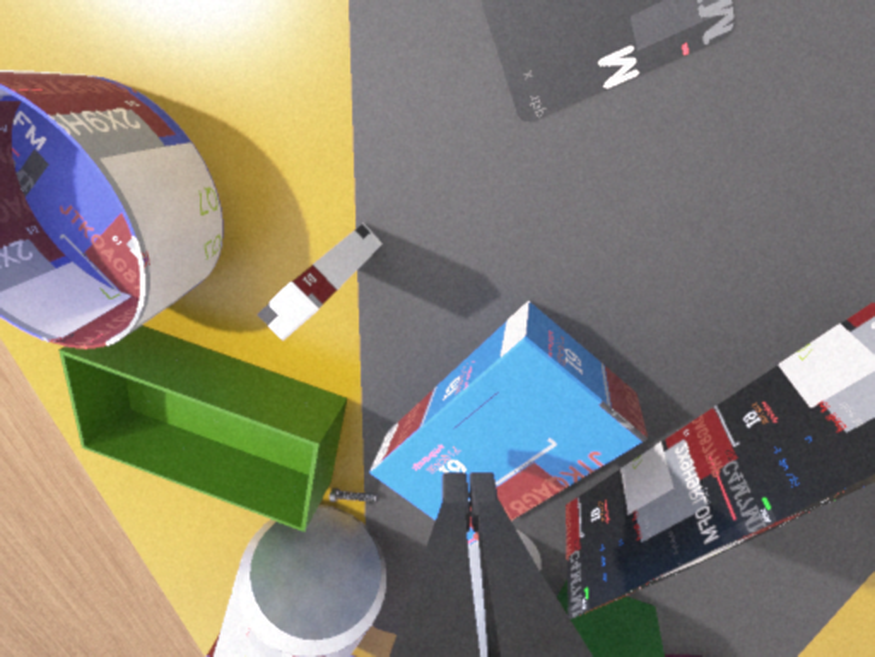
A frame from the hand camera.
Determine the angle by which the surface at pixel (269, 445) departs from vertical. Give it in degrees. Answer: 90 deg.
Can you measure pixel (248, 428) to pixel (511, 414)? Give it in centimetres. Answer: 13.5 cm.
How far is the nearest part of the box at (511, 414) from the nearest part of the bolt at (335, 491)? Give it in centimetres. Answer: 3.6 cm.
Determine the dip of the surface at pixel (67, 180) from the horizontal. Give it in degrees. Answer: 0 deg.
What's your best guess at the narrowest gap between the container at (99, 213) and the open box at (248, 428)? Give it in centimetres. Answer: 1.7 cm.
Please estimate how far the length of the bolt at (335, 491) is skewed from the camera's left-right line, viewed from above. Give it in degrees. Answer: 8 deg.
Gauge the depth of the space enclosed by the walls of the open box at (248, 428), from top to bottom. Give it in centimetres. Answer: 2.7 cm.
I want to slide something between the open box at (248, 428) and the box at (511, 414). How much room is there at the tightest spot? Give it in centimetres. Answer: 2.1 cm.
